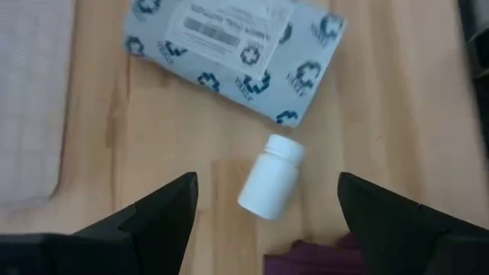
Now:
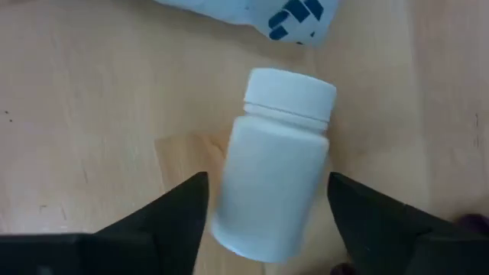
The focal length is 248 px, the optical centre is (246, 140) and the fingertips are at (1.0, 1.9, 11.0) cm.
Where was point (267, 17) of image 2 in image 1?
[276, 115]
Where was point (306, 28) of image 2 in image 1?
[291, 121]
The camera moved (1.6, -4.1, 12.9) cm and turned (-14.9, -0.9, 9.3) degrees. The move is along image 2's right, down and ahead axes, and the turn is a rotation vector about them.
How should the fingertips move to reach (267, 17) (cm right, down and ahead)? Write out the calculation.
Match in image 1: (276, 115)
Lens distortion: small, but the parallax is too slight for a reliable depth
Depth: about 10.5 cm
Right of the camera = (x - centre x) * depth / focal length = (267 - 246) * 10.5 / 248 = 0.9 cm
Down from the camera = (y - centre y) * depth / focal length = (17 - 140) * 10.5 / 248 = -5.2 cm
Offset = (right, down, depth) - fingertips = (0.9, -5.2, 10.5) - (1.0, 1.9, 11.0) = (-0.1, -7.1, -0.5) cm
If I closed now, would that point be between the fingertips? no
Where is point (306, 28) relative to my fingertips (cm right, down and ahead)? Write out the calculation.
Match in image 1: (291, 121)
Lens distortion: small, but the parallax is too slight for a reliable depth
Depth: about 10.6 cm
Right of the camera = (x - centre x) * depth / focal length = (306 - 246) * 10.6 / 248 = 2.6 cm
Down from the camera = (y - centre y) * depth / focal length = (28 - 140) * 10.6 / 248 = -4.8 cm
Offset = (right, down, depth) - fingertips = (2.6, -4.8, 10.6) - (1.0, 1.9, 11.0) = (1.6, -6.7, -0.4) cm
If I closed now, would that point be between the fingertips? no
